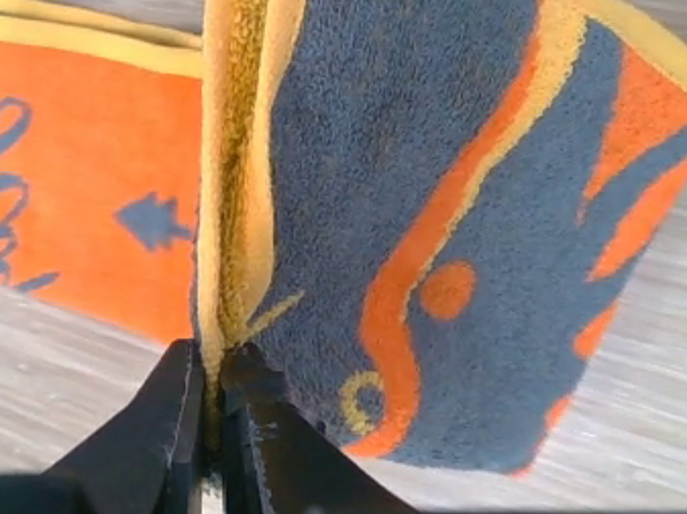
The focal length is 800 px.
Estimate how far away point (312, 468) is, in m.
0.086
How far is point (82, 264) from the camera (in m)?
0.348
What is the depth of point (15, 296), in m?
0.384
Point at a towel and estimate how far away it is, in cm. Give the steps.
Location: (43, 133)
Edge pixels: (32, 293), (58, 6)
Size in the image = √((58 - 32)² + (293 - 6)²) = 288 px
Physical size ≈ 12.5 cm
Depth = focal length · physical size / size in the image = 800 · 12.5 / 288 = 34.7 cm
